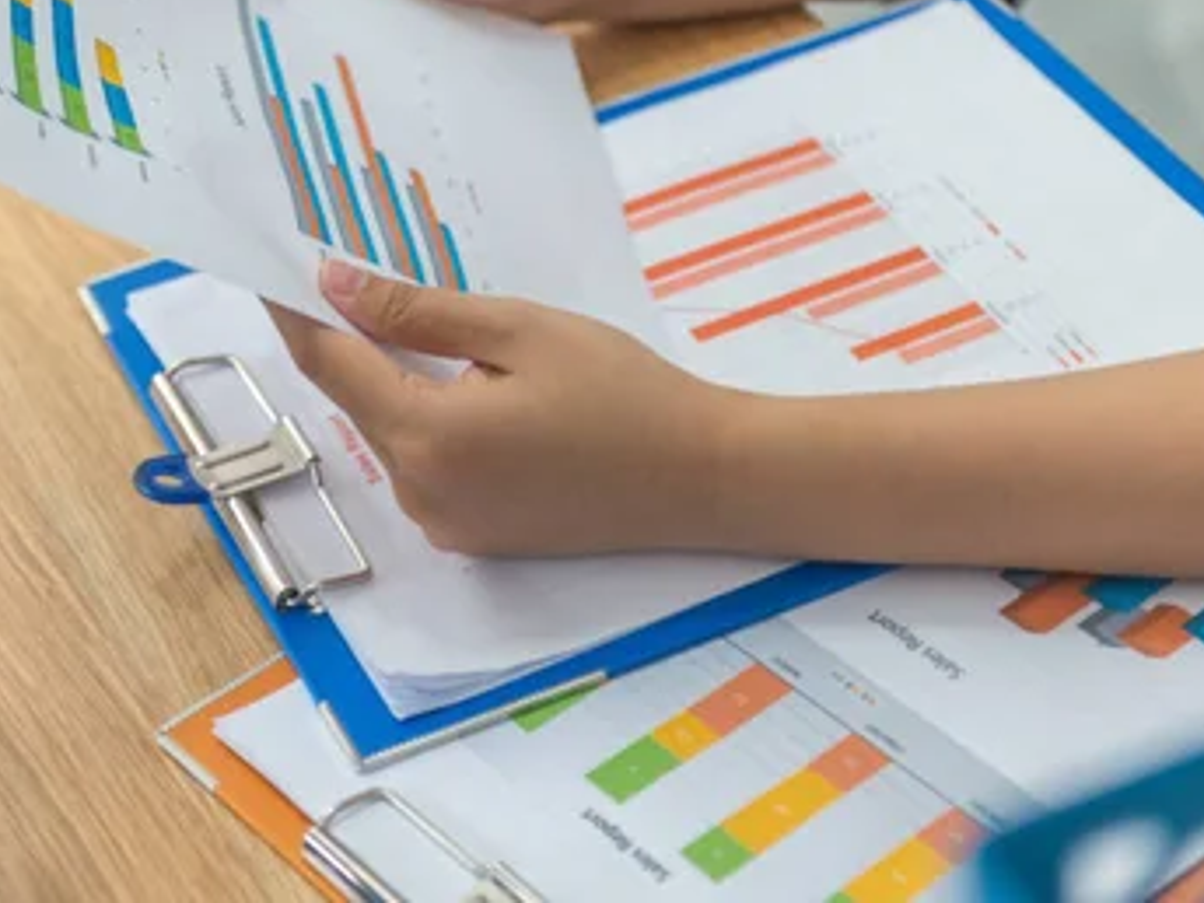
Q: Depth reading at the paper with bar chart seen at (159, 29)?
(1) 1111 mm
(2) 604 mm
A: (1)
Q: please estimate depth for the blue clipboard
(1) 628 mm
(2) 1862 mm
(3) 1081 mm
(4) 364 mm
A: (3)
